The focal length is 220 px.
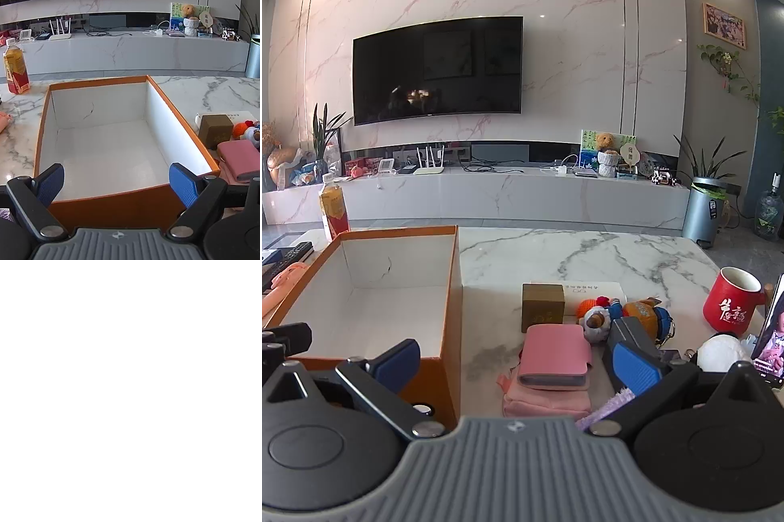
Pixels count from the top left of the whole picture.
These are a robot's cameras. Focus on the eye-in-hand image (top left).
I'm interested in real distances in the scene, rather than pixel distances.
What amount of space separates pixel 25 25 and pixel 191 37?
1603 mm

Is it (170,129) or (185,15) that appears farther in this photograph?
(185,15)

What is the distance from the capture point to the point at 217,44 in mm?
1846

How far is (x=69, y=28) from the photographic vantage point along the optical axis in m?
1.831

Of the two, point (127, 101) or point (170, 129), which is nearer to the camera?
point (170, 129)

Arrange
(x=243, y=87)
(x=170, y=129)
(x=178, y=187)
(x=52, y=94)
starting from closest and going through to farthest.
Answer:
(x=178, y=187) < (x=170, y=129) < (x=52, y=94) < (x=243, y=87)

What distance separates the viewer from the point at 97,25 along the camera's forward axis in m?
1.958

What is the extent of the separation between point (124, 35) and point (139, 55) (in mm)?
221

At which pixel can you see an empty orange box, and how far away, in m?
(117,148), 0.449 m

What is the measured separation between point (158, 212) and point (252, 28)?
2.281 m

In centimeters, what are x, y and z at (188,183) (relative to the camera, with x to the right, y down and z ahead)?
(3.1, 2.8, 11.2)

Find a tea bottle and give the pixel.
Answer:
[15,67]

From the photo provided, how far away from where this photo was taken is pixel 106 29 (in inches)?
77.16

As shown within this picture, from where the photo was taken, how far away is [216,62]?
1947 millimetres

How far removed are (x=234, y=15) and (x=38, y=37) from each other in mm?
1989

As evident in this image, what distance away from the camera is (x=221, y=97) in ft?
2.106

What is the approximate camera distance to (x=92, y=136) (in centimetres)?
47.8

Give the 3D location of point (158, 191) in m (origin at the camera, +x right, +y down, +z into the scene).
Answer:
(0.031, 0.066, 0.230)

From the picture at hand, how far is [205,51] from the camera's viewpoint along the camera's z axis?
6.156 ft
